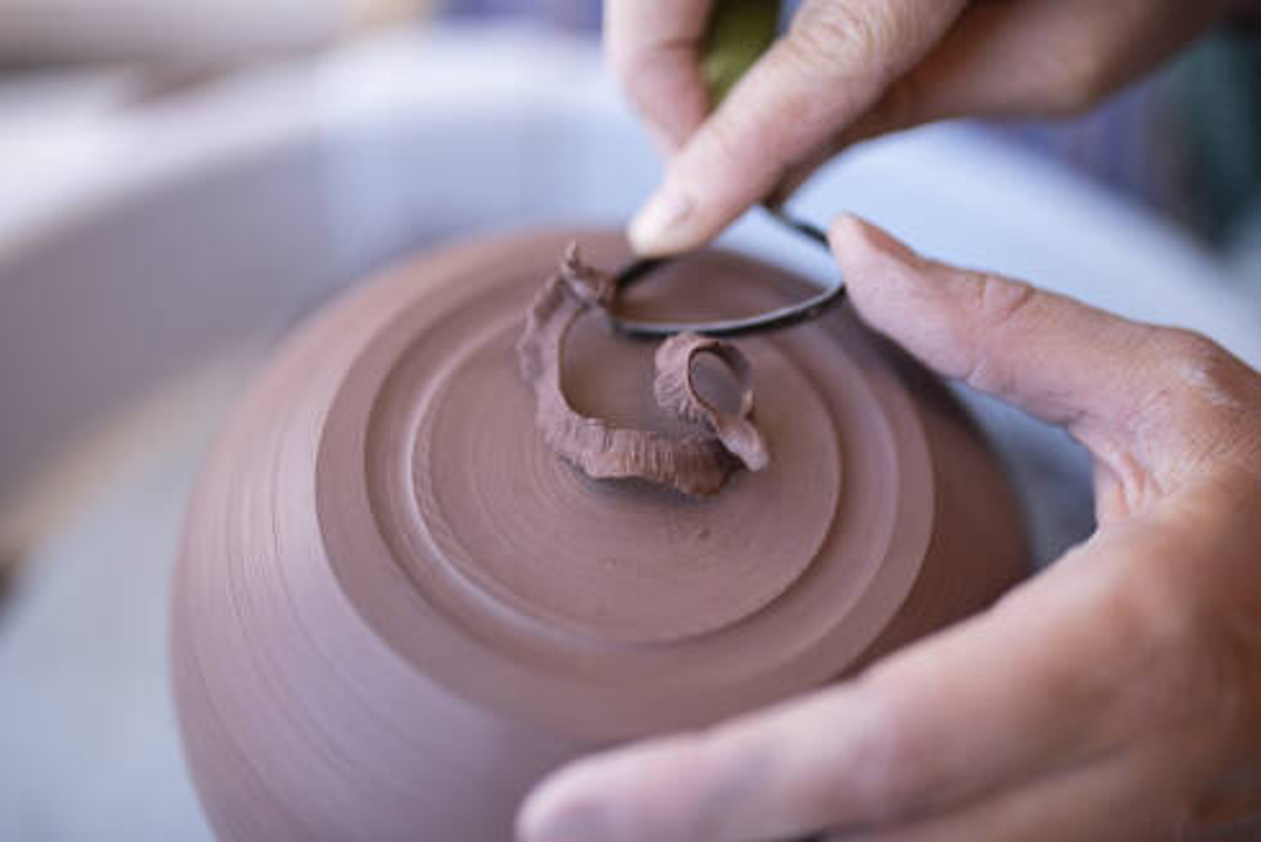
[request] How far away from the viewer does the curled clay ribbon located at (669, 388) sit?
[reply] 19.8 cm
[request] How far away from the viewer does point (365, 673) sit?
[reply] 18.2 cm
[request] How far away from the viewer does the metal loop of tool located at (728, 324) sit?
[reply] 20.9 cm
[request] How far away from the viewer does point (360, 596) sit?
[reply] 18.4 cm
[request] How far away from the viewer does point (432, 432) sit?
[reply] 20.1 cm
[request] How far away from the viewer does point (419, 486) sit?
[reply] 19.4 cm
